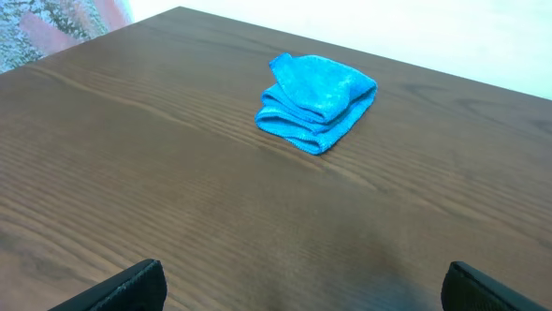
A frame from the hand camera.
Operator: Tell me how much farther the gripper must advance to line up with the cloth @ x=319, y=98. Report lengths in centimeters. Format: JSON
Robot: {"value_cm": 30}
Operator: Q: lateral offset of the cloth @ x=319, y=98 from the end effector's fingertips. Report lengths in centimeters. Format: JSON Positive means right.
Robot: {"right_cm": 2}
